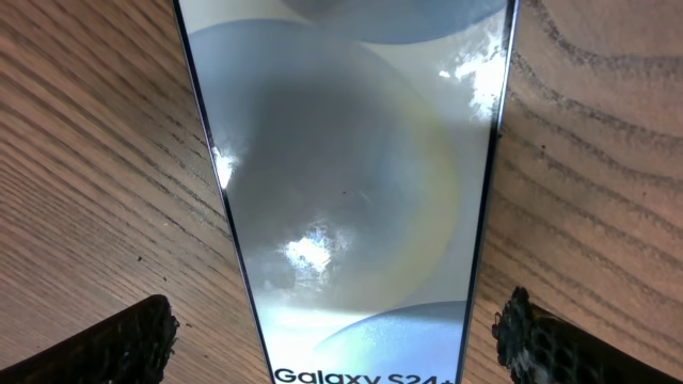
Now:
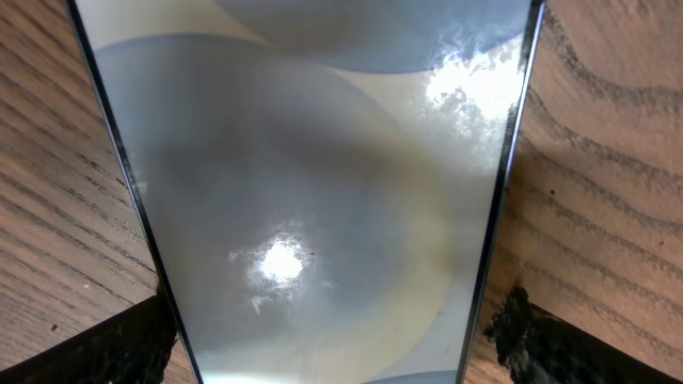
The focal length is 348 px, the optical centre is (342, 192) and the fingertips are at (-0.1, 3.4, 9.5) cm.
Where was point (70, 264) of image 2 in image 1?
[155, 205]
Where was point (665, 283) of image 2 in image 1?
[651, 232]
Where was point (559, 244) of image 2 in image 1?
[552, 194]
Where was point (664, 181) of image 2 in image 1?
[642, 137]
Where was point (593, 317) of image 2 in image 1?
[587, 263]
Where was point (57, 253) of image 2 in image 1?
[145, 196]
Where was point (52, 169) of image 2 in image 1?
[148, 127]
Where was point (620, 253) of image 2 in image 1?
[607, 203]
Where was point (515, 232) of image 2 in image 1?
[513, 182]
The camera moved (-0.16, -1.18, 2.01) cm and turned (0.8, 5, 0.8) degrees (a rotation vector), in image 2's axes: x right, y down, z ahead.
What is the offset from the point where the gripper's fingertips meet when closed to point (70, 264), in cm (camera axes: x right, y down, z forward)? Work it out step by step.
In image 1: (155, 205)
Lens distortion: small
Without the rotation = (155, 205) rotated by (-0.8, -5, -0.8) degrees = (114, 214)
Disparity in y = 214 - 264 = -50 px
Pixels from centre = 214 - 192 = 22 px
Depth = (focal length × move down - pixels from centre × move ahead) / disparity = (348 × (-1.18) - 22 × 2.01) / (-50) = (-410.64 - 44.22) / (-50) = -454.86 / (-50) = 9.1 cm
Right of the camera = (x - centre x) × depth / focal length = (70 - 342) × 9.1 / 348 = -7.1 cm
Down from the camera = (y - centre y) × depth / focal length = (264 - 192) × 9.1 / 348 = 1.9 cm
Offset = (right, down, depth) - fingertips = (-7.1, 1.9, 9.1) - (-0.1, 3.4, 9.5) = (-7.0, -1.5, -0.4) cm
Between the fingers? no
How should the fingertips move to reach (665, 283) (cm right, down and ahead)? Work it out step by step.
In image 1: (651, 232)
Lens distortion: small
Without the rotation = (651, 232) rotated by (-0.8, -5, -0.8) degrees = (601, 230)
Disparity in x = 601 - 665 = -64 px
Pixels from centre = 601 - 342 = 259 px
Depth = (focal length × move right - pixels from centre × move ahead) / disparity = (348 × (-0.16) - 259 × 2.01) / (-64) = (-55.68 - 520.59) / (-64) = -576.27 / (-64) = 9.0 cm
Right of the camera = (x - centre x) × depth / focal length = (665 - 342) × 9.0 / 348 = 8.4 cm
Down from the camera = (y - centre y) × depth / focal length = (283 - 192) × 9.0 / 348 = 2.4 cm
Offset = (right, down, depth) - fingertips = (8.4, 2.4, 9.0) - (-0.1, 3.4, 9.5) = (8.5, -1.0, -0.5) cm
Between the fingers? no
